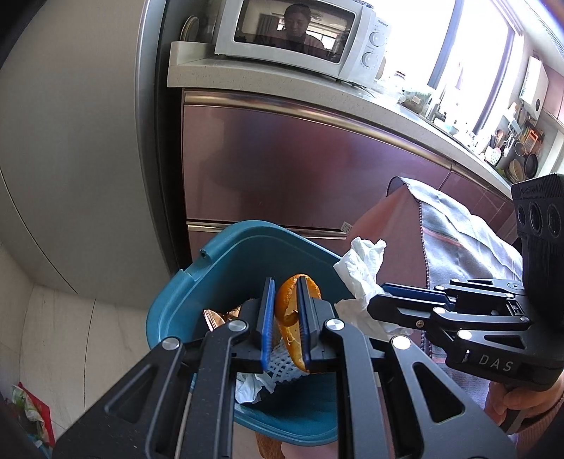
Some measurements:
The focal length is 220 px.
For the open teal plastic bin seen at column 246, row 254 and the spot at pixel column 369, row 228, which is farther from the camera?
The spot at pixel column 369, row 228

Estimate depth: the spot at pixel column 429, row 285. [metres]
0.167 metres

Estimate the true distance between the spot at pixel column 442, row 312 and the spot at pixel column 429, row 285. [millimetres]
89 millimetres

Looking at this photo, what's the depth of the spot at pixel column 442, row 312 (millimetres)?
92 millimetres

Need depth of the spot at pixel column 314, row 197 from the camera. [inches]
20.3 inches

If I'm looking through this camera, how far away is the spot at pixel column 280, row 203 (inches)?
20.4 inches

